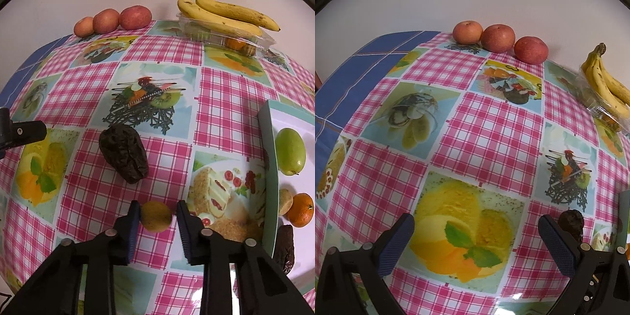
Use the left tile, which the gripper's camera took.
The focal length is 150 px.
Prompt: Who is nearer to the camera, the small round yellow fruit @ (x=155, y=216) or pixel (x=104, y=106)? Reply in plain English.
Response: Comparing how far the small round yellow fruit @ (x=155, y=216) and pixel (x=104, y=106) are from the camera, the nearer is the small round yellow fruit @ (x=155, y=216).

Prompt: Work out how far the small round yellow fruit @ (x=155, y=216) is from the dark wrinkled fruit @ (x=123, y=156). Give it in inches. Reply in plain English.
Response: The distance from the small round yellow fruit @ (x=155, y=216) to the dark wrinkled fruit @ (x=123, y=156) is 2.1 in.

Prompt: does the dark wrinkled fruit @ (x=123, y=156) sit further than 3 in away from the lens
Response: yes

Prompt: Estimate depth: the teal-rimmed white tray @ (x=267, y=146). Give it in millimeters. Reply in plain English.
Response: From where the picture was taken, the teal-rimmed white tray @ (x=267, y=146) is about 121 mm away.

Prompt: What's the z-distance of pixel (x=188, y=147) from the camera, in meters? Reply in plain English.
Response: The range from the camera to pixel (x=188, y=147) is 0.143 m.

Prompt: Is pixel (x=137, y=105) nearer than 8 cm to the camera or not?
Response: no

